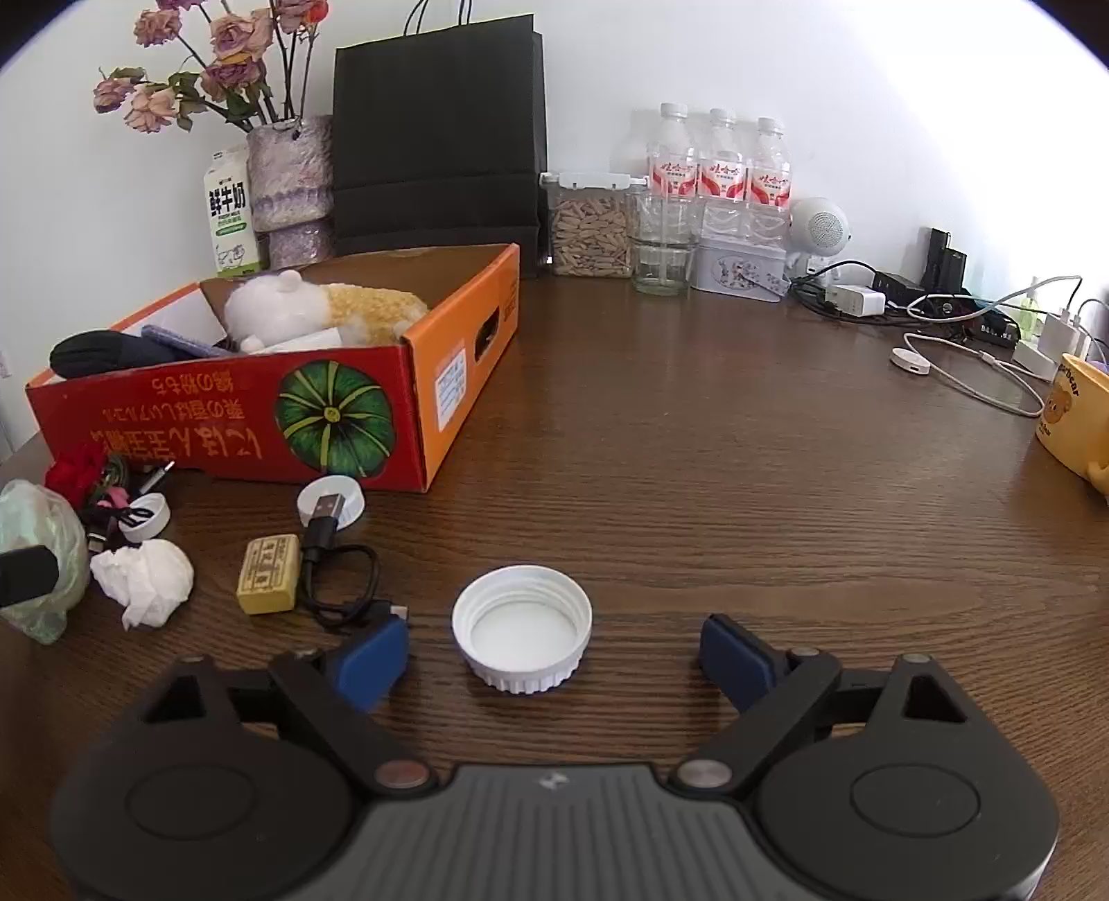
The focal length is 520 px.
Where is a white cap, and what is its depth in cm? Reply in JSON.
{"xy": [521, 624], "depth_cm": 15.5}
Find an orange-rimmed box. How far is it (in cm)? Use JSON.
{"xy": [379, 417], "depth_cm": 19.9}
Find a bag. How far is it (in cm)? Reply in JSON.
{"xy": [441, 117], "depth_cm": 45.2}
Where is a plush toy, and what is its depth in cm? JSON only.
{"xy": [267, 311], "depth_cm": 25.2}
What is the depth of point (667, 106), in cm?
47.4
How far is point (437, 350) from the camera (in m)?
0.210
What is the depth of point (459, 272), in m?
0.373
